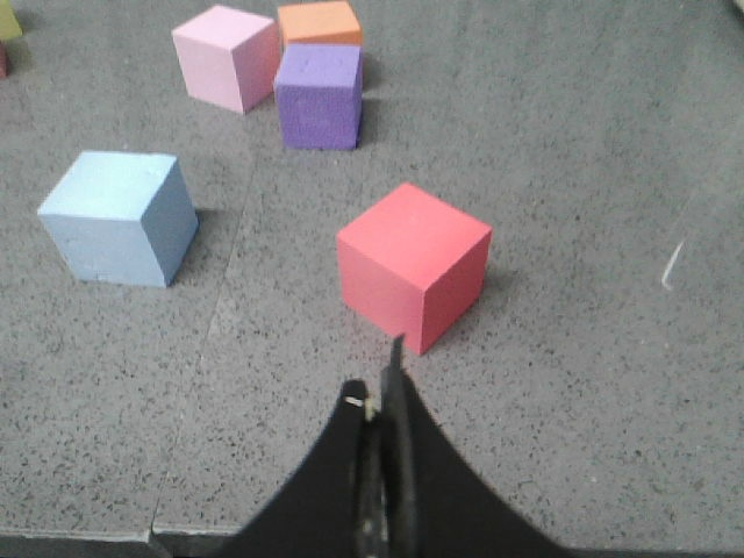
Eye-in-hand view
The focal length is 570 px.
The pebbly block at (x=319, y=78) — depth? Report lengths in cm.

42.2 centimetres

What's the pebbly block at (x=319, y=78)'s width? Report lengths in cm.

6.3 centimetres

